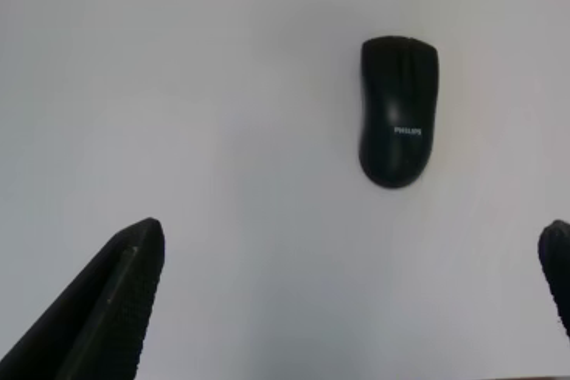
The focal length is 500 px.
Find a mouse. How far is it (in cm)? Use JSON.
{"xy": [399, 64], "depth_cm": 35.8}
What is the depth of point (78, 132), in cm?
35.0
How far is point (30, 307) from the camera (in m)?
0.344
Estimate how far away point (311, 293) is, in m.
0.378
